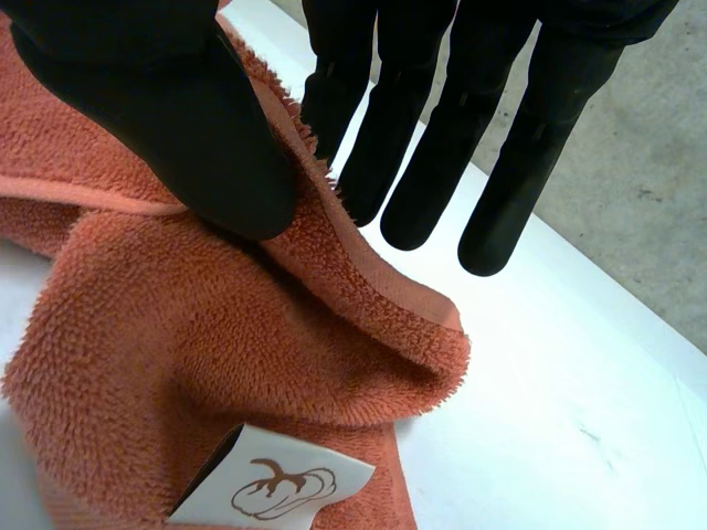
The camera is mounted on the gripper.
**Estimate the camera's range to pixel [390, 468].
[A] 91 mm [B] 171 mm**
[B]

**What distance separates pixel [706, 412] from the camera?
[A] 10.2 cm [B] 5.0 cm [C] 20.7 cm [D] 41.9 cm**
[D]

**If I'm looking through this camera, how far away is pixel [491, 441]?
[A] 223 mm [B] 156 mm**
[A]

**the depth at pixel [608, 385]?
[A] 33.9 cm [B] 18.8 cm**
[A]

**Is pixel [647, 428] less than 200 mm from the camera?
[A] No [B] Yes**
[A]

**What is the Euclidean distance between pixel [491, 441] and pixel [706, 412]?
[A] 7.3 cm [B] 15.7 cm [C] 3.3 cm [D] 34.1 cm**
[D]

